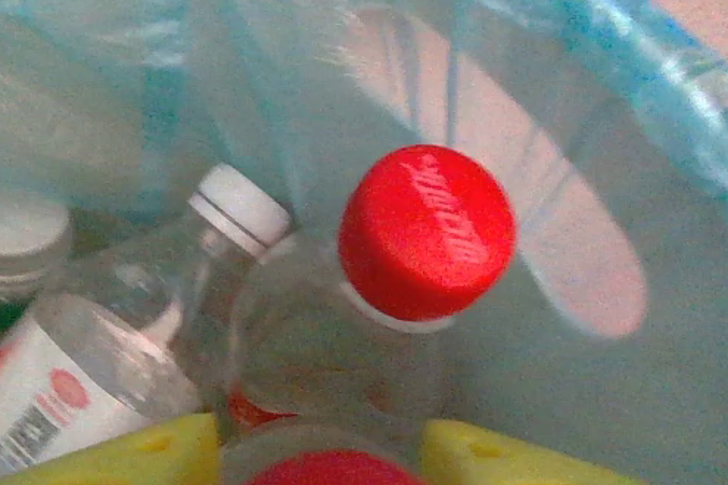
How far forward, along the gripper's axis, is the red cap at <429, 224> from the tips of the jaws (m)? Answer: approx. 0.021 m
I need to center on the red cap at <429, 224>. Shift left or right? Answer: right
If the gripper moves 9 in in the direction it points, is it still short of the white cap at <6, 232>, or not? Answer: no
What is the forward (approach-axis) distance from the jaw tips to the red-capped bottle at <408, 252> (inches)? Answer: approx. 0.7 in
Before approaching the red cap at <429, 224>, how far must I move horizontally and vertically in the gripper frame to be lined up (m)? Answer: 0.019 m right, 0.030 m up
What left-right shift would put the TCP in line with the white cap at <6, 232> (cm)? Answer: 10.7 cm left
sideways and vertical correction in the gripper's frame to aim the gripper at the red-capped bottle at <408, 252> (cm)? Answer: 1.5 cm right, 2.7 cm up
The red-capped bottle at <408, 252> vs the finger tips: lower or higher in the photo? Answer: higher
